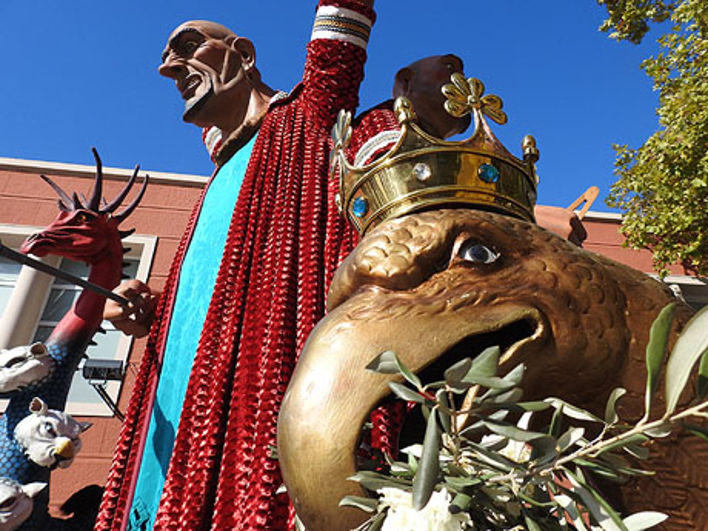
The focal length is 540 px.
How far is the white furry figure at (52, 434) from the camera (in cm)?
165.7
